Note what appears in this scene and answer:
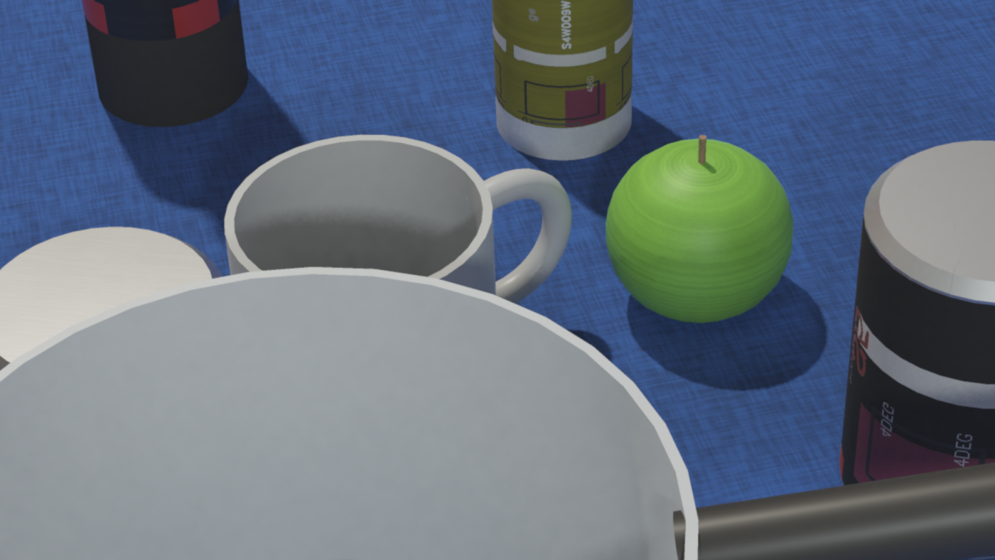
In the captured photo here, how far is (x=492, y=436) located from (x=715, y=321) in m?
0.15

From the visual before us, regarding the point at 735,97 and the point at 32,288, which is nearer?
the point at 32,288

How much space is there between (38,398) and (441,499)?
0.418 ft

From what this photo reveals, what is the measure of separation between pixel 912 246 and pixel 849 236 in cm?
18.0

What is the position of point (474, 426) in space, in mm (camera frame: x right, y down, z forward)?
(-7, 42, 634)

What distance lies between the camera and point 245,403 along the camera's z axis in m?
0.64

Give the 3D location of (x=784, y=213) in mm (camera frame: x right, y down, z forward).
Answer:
(96, -22, 744)

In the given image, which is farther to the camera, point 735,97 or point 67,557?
point 735,97

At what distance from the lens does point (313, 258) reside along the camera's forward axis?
0.75m

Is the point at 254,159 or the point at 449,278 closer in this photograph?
the point at 449,278

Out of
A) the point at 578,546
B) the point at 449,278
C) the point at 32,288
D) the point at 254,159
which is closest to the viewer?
the point at 578,546

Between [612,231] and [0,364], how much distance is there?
0.677 ft

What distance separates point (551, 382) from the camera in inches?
23.74

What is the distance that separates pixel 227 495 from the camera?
0.66 m

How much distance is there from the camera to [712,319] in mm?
750

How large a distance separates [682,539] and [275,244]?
245 mm

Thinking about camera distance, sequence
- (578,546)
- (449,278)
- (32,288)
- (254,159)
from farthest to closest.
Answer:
(254,159) → (32,288) → (449,278) → (578,546)

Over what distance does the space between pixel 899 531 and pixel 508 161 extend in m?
0.34

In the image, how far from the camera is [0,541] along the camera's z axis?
0.60 m

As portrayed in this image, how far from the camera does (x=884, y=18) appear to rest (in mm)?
911

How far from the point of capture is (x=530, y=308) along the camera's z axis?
0.78m

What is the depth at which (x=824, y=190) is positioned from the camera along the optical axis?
823mm

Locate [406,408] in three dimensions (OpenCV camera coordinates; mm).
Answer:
(-26, 37, 639)
